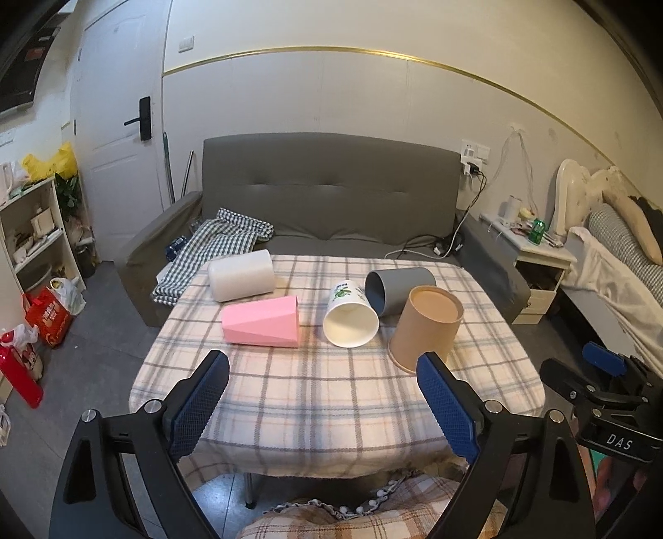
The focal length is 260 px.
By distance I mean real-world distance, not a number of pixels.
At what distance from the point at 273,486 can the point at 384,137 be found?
1369 millimetres

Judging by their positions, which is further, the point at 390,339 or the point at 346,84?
the point at 346,84

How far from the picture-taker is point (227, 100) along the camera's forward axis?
0.901 m

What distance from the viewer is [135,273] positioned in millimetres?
696

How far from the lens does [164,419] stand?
0.061 meters

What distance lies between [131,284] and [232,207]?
1.837 feet

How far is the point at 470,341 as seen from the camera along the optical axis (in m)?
0.350

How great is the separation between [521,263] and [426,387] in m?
1.301

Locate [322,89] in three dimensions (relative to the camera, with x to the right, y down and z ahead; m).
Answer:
(0.001, -0.844, 0.876)

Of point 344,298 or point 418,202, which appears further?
point 418,202

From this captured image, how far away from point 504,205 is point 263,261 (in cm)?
135.2

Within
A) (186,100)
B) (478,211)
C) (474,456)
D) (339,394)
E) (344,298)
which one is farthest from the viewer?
(478,211)

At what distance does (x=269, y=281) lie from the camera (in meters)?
0.399

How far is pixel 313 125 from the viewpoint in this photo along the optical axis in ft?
3.205

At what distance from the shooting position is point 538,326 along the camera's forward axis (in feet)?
3.539

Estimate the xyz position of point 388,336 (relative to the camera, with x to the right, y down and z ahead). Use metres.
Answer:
(0.096, 0.077, 0.359)

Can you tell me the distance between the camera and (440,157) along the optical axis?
916mm

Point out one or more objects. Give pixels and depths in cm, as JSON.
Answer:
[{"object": "grey sofa", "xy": [327, 199], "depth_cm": 102.9}, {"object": "checked cloth", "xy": [215, 244], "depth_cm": 87.6}, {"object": "pink faceted cup", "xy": [262, 321], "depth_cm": 30.1}, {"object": "plain white cup", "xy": [241, 275], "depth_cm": 37.9}, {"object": "grey cup", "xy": [400, 288], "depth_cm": 36.1}, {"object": "brown paper cup", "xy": [427, 328], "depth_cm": 26.8}]
